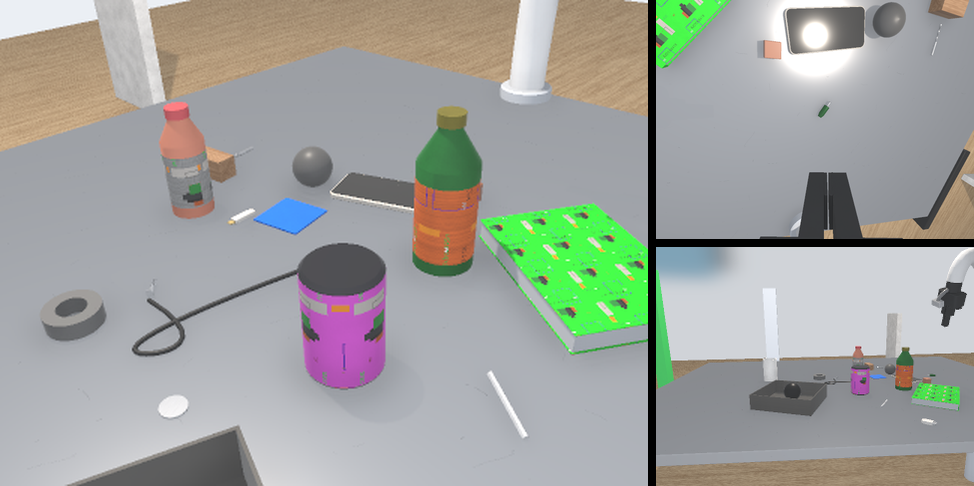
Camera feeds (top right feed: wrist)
<question>Work out how far the cube at pixel (772, 49) is from the camera's viewpoint.
(a) 599 mm
(b) 290 mm</question>
<answer>(b)</answer>
<question>Tell me how far into the scene the phone at pixel (824, 29) sits, measured from the camera.
(a) 321 mm
(b) 174 mm</question>
<answer>(a)</answer>
<question>Tell me if the plug at pixel (824, 110) is beyond 590 mm from the camera.
(a) Yes
(b) No</question>
<answer>(b)</answer>
